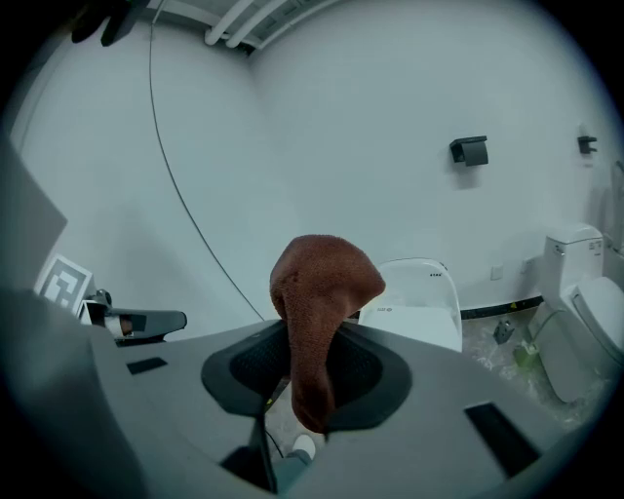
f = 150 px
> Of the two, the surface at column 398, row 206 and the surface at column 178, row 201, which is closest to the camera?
The surface at column 178, row 201
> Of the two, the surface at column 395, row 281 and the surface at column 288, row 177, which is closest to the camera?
The surface at column 395, row 281
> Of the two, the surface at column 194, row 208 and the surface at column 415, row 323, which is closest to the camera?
The surface at column 415, row 323
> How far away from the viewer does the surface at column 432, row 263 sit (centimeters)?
50.4 cm
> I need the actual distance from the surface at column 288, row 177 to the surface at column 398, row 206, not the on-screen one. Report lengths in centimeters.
77.7 cm
